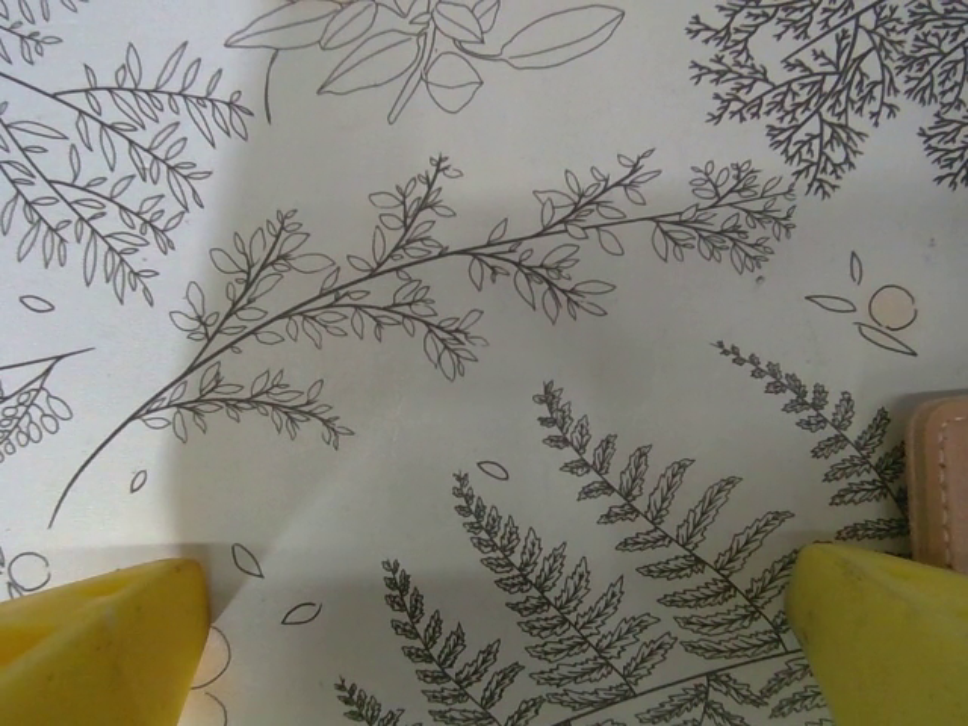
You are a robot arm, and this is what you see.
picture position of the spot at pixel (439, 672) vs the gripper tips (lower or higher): lower
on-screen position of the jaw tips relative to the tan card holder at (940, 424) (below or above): below
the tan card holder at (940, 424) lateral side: right
